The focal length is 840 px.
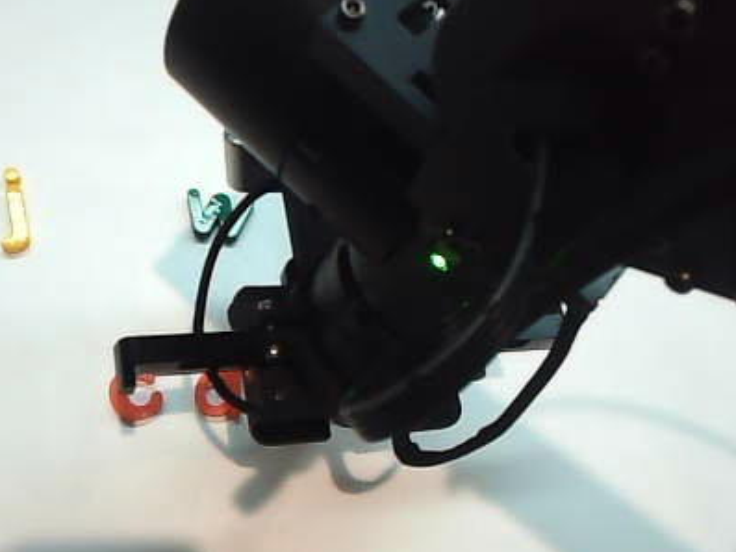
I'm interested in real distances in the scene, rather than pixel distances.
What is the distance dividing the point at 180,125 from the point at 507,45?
1.016 feet

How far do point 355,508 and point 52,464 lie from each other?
134mm

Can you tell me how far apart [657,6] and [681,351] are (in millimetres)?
332

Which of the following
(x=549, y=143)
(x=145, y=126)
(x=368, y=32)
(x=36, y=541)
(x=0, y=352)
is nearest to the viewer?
(x=549, y=143)

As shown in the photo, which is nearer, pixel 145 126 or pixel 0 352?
pixel 0 352

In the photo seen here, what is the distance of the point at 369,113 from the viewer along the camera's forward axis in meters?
0.19

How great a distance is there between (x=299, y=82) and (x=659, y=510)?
302 millimetres

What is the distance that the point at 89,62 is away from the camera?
17.41 inches

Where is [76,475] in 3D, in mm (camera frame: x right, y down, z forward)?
(-127, 87, 357)

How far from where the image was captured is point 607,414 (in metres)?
0.41

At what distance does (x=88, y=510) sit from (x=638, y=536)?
25.2cm

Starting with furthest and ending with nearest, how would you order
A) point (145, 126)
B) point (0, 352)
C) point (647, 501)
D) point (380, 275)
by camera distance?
point (145, 126)
point (647, 501)
point (0, 352)
point (380, 275)

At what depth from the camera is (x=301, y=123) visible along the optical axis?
7.67 inches

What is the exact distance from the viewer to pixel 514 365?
1.359 feet

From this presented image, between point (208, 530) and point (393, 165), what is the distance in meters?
0.23

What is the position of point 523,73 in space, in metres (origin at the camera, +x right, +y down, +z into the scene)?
(0.028, -0.036, 0.154)

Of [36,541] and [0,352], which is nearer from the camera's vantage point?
[36,541]

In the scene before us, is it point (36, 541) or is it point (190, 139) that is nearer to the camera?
point (36, 541)

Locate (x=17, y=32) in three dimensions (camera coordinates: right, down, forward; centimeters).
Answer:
(-18.1, -12.5, 44.1)

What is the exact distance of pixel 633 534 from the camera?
393 millimetres

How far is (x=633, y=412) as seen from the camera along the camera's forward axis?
0.42 meters

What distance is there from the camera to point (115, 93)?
43.7cm

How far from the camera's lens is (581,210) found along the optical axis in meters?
0.16
